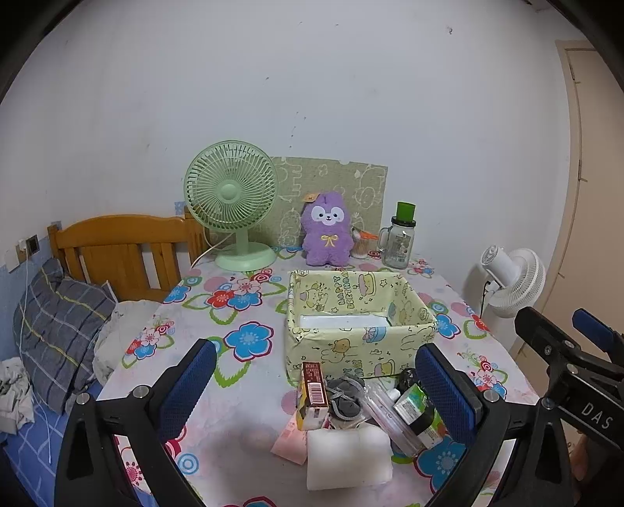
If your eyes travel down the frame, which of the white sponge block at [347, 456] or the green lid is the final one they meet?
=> the white sponge block
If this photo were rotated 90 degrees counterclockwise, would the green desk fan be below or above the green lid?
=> below
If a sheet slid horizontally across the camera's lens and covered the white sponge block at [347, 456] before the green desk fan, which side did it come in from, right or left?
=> right
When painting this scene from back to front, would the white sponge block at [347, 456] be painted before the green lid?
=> no
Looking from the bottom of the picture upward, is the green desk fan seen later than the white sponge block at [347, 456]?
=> yes
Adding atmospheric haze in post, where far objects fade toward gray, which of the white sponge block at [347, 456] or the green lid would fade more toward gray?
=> the green lid
